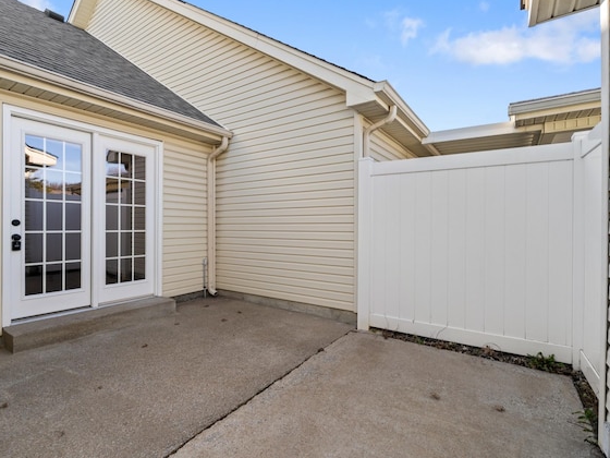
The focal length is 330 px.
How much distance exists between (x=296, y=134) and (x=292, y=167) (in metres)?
0.46

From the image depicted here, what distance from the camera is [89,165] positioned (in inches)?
157

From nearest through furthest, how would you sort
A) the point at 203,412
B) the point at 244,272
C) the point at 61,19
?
the point at 203,412 → the point at 244,272 → the point at 61,19

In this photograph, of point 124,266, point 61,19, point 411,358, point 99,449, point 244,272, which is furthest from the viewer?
point 61,19

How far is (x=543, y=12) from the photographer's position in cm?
217

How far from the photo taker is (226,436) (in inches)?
74.4

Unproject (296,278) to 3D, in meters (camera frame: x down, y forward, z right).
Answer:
(0.70, 4.61, -0.12)

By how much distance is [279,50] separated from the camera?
14.8 feet

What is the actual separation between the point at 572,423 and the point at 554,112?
438 cm

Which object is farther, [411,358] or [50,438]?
[411,358]

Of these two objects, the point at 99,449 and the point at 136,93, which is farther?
the point at 136,93

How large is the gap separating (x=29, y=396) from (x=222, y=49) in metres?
5.19

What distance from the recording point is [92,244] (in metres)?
3.99

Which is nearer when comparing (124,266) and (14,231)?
(14,231)

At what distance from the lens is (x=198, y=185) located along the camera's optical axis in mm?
5342

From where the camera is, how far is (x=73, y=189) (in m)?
3.87

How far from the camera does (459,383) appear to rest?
255 centimetres

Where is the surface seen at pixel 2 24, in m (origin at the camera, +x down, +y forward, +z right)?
(-2.72, 4.33, -4.03)

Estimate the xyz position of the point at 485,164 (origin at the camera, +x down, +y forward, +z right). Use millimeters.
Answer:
(-626, 3136, 1738)

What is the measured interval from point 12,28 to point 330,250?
17.1ft

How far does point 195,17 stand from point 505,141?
5985 mm

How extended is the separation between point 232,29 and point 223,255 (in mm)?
3556

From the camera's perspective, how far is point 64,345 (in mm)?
3291
